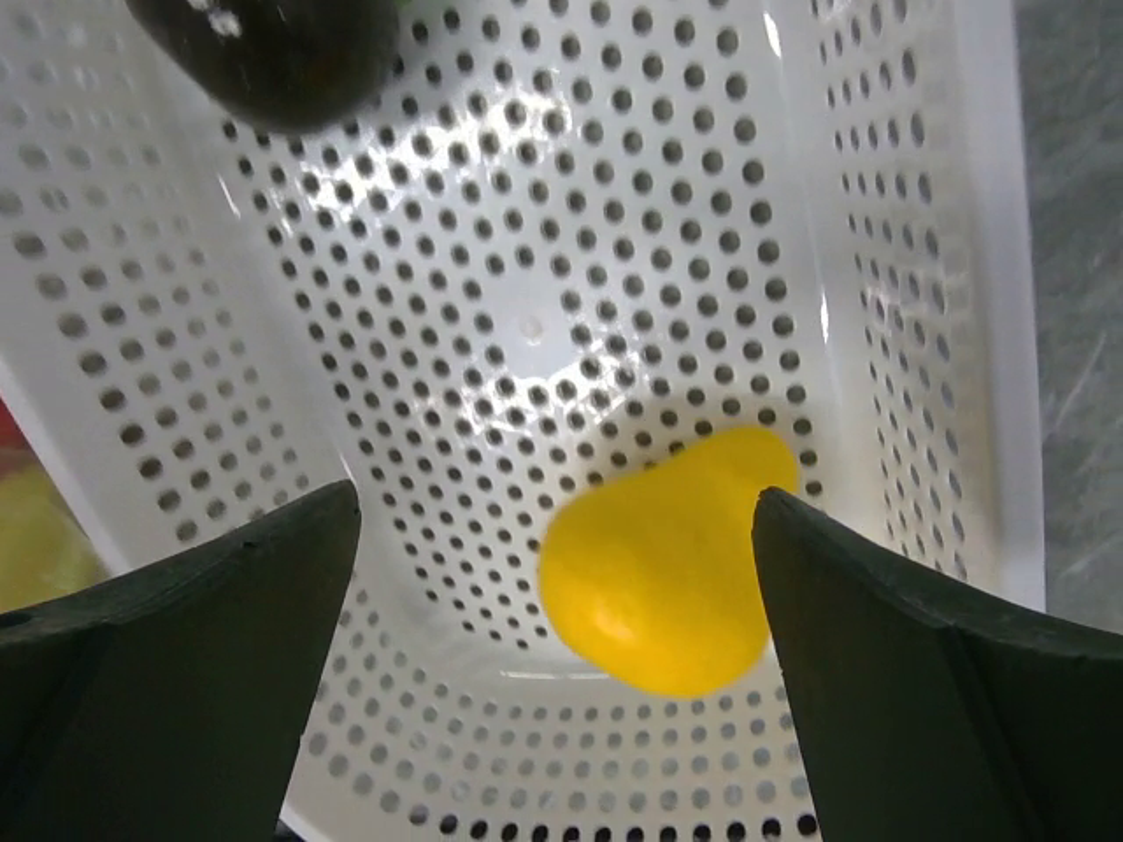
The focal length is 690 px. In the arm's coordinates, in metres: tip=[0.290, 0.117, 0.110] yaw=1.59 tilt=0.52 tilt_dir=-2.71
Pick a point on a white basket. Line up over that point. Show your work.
White basket: at (618, 228)
Going straight down, the gripper lands at: (624, 366)
Error right in the image ≈ -0.002 m
Error up in the image ≈ 0.045 m
Image right, in the arm's axes = (cos(yaw), sin(yaw)) = (cos(1.59), sin(1.59)) = (-0.019, 1.000)
Image up, in the arm's axes = (-sin(yaw), cos(yaw)) = (-1.000, -0.019)
Move = error right × image right + error up × image up = -0.002 × (-0.019, 1.000) + 0.045 × (-1.000, -0.019) = (-0.045, -0.003) m
New position = tip + move = (0.290, 0.117) + (-0.045, -0.003) = (0.245, 0.114) m
Distance to move = √((-0.045)² + (-0.003)²) = 0.045 m
Lined up to begin with (within 0.02 m)? 0.045 ≥ 0.02, so no
